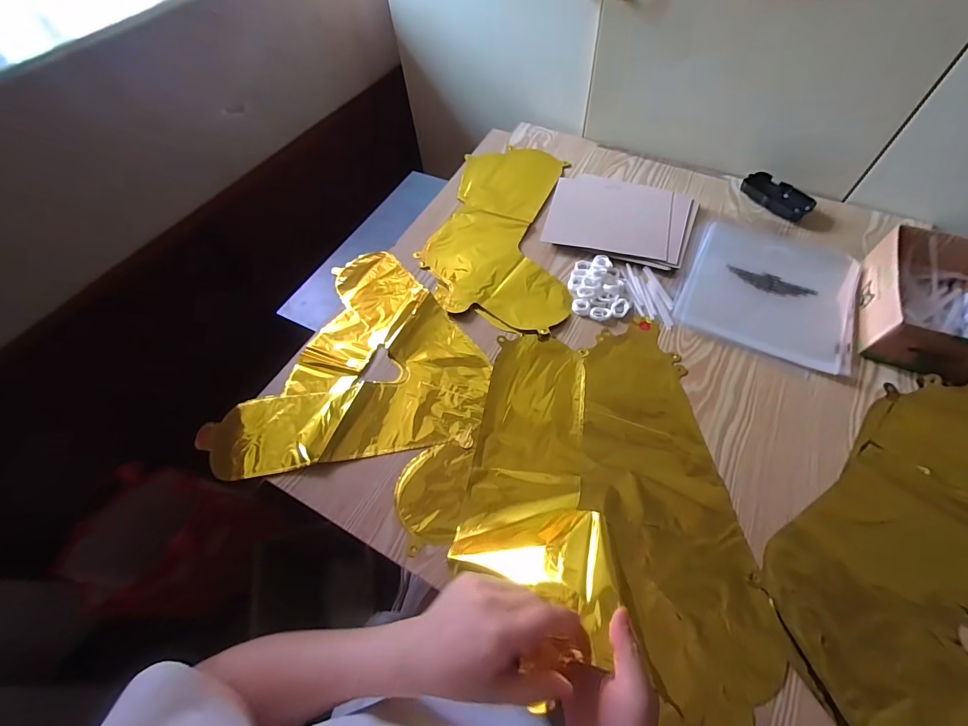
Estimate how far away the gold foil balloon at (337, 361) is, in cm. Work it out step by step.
Edge pixels: (401, 263), (218, 479)
True size ≈ 39.8 cm
Apparent size = √((401 − 218)² + (479 − 263)²) = 283 px
Focal length ≈ 410 px
Depth = focal length × true size ÷ apparent size = 410 × 39.8 ÷ 283 = 57.7 cm
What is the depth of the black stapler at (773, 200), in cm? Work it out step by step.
Edge pixels: (745, 177), (807, 214)
True size ≈ 11.7 cm
Apparent size = √((807 − 745)² + (214 − 177)²) = 72 px
Depth = focal length × true size ÷ apparent size = 410 × 11.7 ÷ 72 = 66.6 cm
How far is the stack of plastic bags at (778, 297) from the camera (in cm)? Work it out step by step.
Edge pixels: (687, 273), (853, 328)
True size ≈ 25.1 cm
Apparent size = √((853 − 687)² + (328 − 273)²) = 175 px
Depth = focal length × true size ÷ apparent size = 410 × 25.1 ÷ 175 = 58.8 cm
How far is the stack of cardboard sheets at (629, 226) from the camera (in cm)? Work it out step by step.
Edge pixels: (550, 203), (689, 235)
True size ≈ 23.2 cm
Apparent size = √((689 − 550)² + (235 − 203)²) = 143 px
Depth = focal length × true size ÷ apparent size = 410 × 23.2 ÷ 143 = 66.5 cm
